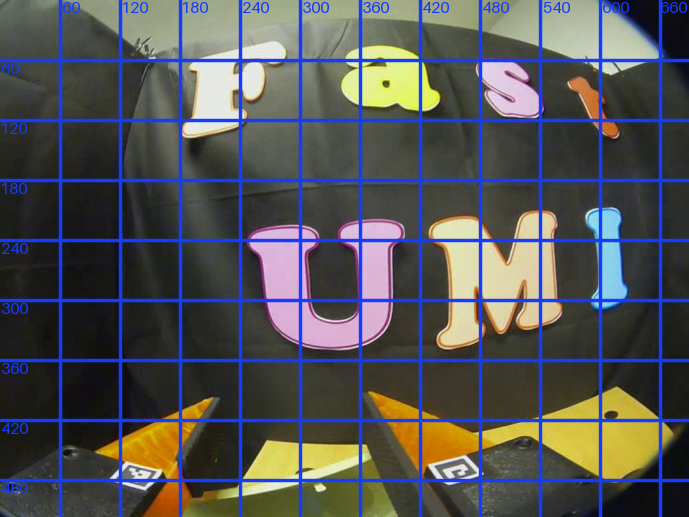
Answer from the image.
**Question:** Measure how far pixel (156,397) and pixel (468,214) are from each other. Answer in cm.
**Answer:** I get 87.3 cm.

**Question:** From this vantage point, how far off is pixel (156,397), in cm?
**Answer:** Around 57.7 cm.

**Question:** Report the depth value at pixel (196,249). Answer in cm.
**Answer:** About 56.4 cm.

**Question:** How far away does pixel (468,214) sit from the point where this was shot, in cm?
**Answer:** Maybe 56.6 cm.

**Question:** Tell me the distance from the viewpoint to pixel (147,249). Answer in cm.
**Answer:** Depth: 56.0 cm.

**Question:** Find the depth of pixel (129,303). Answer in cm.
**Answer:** Pixel (129,303) sits about 55.2 cm away.

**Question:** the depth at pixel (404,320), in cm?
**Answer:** It's roughly 56.1 cm from the lens.

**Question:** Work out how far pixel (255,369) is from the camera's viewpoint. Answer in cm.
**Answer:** 57.2 cm or so.

